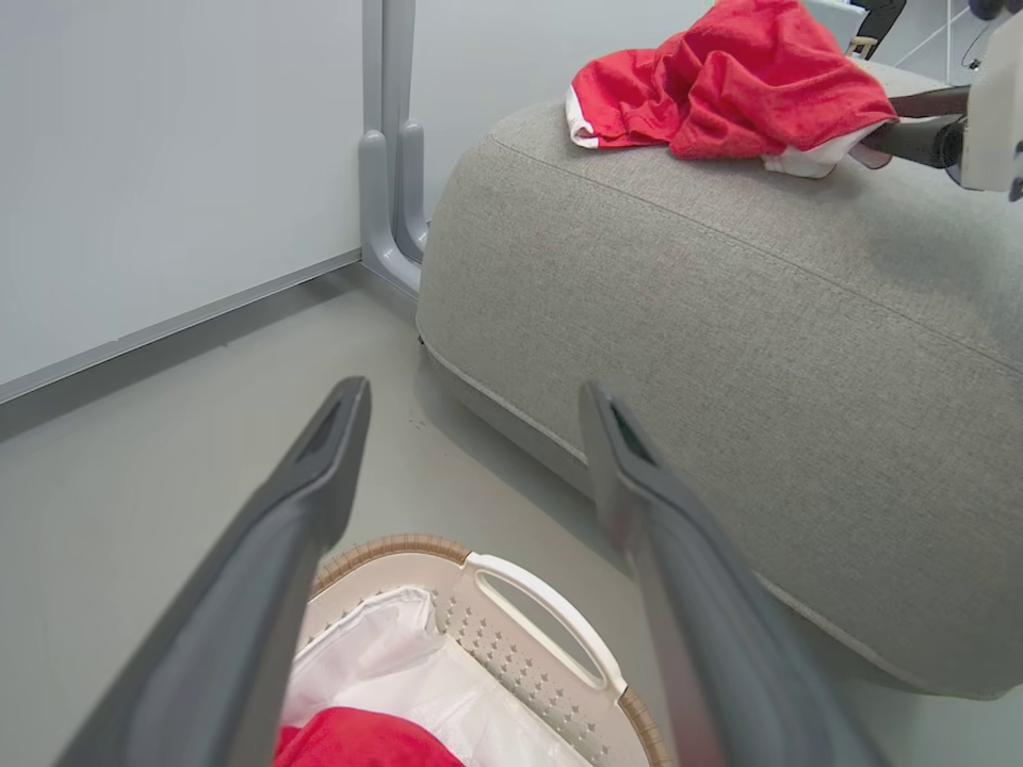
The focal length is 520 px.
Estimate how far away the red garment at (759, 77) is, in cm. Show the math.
Physical size ≈ 20.6 cm
Endpoints: (572, 84), (866, 74)
Size in the image = √((866 - 572)² + (84 - 74)²) = 294 px
Distance = focal length · physical size / size in the image = 520 · 20.6 / 294 = 36.4 cm
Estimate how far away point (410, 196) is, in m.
0.766
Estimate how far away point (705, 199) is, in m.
0.360
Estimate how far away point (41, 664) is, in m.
0.399
